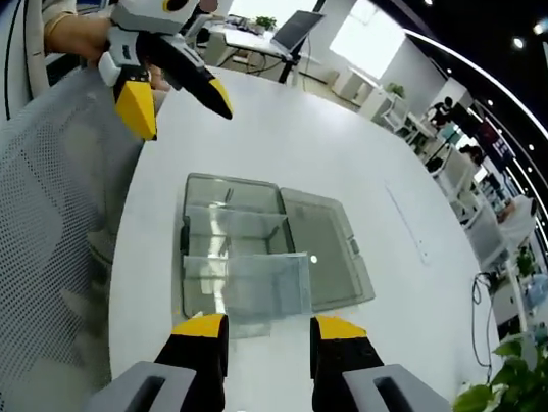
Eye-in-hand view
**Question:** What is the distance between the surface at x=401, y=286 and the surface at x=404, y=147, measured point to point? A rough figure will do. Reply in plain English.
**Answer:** The real-world distance between the surface at x=401, y=286 and the surface at x=404, y=147 is approximately 904 millimetres.

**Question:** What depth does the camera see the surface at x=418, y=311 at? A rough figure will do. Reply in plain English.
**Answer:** The distance between the lens and the surface at x=418, y=311 is 301 millimetres.

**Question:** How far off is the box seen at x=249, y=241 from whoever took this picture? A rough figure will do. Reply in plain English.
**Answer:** The depth of the box seen at x=249, y=241 is 263 millimetres.

